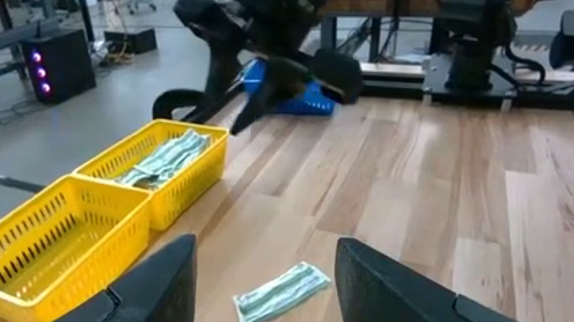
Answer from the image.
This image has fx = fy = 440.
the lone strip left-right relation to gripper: right
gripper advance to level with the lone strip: 21.6 centimetres
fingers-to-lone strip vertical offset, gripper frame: down by 15.3 centimetres
